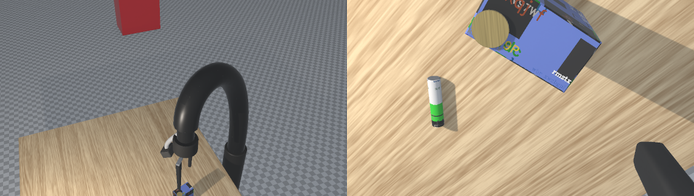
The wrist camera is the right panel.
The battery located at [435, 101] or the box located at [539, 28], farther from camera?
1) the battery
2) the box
1
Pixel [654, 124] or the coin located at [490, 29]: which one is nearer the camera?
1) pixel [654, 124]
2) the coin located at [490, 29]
2
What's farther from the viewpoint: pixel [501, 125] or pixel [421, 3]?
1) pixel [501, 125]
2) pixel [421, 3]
1
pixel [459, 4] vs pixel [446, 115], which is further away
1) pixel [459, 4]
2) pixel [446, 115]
2
